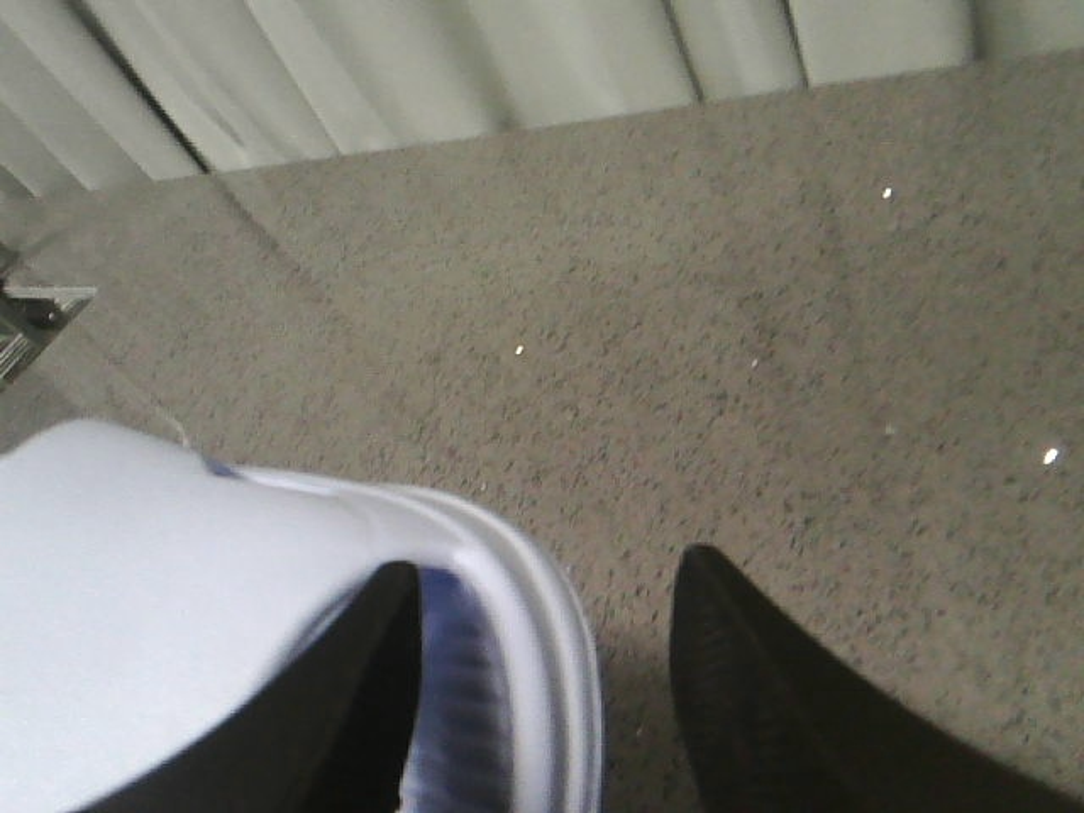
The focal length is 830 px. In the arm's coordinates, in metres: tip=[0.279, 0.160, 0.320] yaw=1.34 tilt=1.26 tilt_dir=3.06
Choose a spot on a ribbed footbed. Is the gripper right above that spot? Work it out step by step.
Ribbed footbed: at (459, 712)
Spot straight below the gripper: (608, 682)
Offset right in the picture ≈ -0.023 m
Offset up in the picture ≈ -0.001 m
Picture right, in the arm's axes = (cos(yaw), sin(yaw)) = (cos(1.34), sin(1.34)) = (0.229, 0.973)
Picture up, in the arm's axes = (-sin(yaw), cos(yaw)) = (-0.973, 0.229)
Move = offset right * picture right + offset up * picture up = -0.023 * (0.229, 0.973) + (-0.001) * (-0.973, 0.229) = (-0.004, -0.023) m
Goal = tip + move = (0.279, 0.160) + (-0.004, -0.023) = (0.275, 0.137) m
Distance to move = sqrt((-0.004)^2 + (-0.023)^2) = 0.023 m
Lined up (within 0.02 m)? 0.023 >= 0.02, so no
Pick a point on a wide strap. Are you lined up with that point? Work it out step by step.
Wide strap: at (151, 591)
Spot straight below the gripper: (608, 682)
Offset right in the picture ≈ -0.073 m
Offset up in the picture ≈ 0.023 m
Picture right, in the arm's axes = (cos(yaw), sin(yaw)) = (cos(1.34), sin(1.34)) = (0.229, 0.973)
Picture up, in the arm's axes = (-sin(yaw), cos(yaw)) = (-0.973, 0.229)
Move = offset right * picture right + offset up * picture up = -0.073 * (0.229, 0.973) + 0.023 * (-0.973, 0.229) = (-0.039, -0.066) m
Goal = tip + move = (0.279, 0.160) + (-0.039, -0.066) = (0.240, 0.094) m
Distance to move = sqrt((-0.039)^2 + (-0.066)^2) = 0.077 m
Lined up (within 0.02 m)? 0.077 >= 0.02, so no
